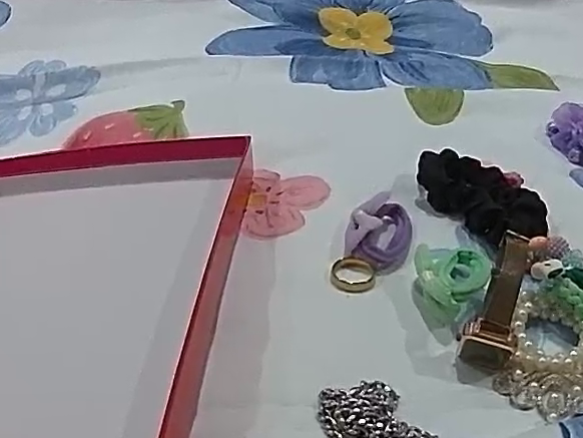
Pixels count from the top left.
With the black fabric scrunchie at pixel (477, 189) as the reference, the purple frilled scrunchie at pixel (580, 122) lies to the right in the picture.
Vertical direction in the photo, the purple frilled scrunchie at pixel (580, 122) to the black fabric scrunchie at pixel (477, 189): down.
